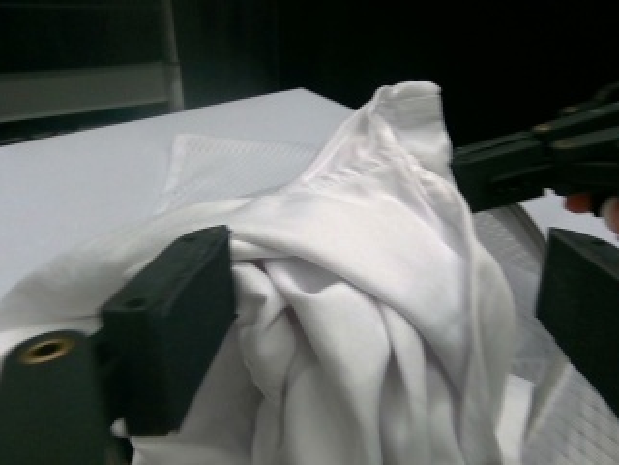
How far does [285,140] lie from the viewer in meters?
0.446

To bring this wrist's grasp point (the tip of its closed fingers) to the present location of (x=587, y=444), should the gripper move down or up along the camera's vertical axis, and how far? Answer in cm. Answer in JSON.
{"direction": "down", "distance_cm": 9.7}

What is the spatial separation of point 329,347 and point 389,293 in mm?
19

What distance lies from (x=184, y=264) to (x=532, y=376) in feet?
0.699

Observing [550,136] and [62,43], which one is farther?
[62,43]

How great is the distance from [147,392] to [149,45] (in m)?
1.772

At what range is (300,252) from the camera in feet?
0.330

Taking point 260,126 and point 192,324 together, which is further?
point 260,126

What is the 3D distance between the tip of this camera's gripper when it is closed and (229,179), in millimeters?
282

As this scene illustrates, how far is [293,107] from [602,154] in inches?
17.56

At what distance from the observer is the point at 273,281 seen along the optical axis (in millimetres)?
102

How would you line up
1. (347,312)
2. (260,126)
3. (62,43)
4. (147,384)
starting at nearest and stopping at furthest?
(147,384)
(347,312)
(260,126)
(62,43)

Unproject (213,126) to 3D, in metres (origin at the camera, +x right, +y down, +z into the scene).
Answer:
(-0.104, -0.116, 0.473)

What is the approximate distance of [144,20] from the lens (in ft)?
5.054

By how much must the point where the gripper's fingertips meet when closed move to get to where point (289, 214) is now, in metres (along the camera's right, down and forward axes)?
(-0.025, -0.012, 0.000)

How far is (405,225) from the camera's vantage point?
0.110 meters

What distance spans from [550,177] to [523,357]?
124 millimetres

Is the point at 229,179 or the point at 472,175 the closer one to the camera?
the point at 472,175

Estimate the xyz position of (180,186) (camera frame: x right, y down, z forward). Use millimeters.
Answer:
(-105, -38, 358)

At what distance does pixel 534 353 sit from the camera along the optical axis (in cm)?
23.2

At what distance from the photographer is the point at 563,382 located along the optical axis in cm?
21.8

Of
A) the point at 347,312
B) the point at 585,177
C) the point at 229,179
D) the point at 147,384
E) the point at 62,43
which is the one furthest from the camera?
the point at 62,43

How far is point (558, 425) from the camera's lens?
0.199 m

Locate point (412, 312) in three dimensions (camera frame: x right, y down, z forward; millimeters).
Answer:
(24, 19, 97)

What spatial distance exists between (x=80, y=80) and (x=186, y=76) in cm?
37.4

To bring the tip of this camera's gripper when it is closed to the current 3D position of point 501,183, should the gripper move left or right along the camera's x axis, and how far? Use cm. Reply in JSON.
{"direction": "right", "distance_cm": 5.6}

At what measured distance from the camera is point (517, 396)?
208mm
